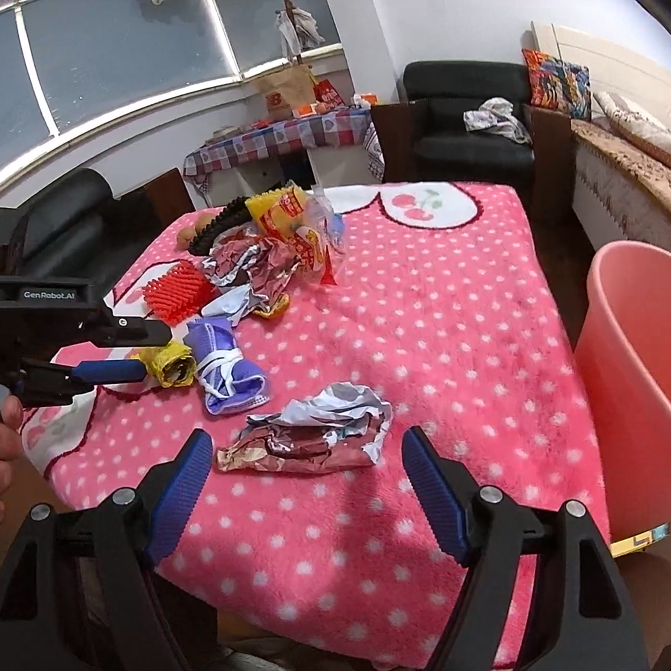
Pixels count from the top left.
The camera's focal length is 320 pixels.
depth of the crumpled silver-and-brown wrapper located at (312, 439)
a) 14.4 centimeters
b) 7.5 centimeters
a
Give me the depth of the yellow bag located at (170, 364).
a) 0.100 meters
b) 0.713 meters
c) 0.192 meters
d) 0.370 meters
c
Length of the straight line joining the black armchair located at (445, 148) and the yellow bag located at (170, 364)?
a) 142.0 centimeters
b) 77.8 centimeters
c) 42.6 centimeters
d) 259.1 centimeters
a
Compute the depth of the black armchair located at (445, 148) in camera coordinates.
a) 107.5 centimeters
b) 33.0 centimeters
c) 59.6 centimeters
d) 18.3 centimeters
a
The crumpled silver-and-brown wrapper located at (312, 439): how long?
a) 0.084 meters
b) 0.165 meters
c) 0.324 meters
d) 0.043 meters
a
